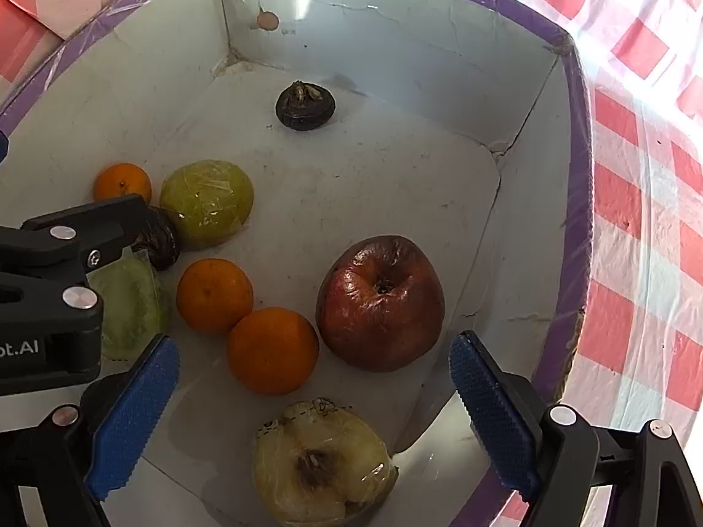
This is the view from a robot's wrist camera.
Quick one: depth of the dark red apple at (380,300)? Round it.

~16 cm

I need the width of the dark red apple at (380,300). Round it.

~6 cm

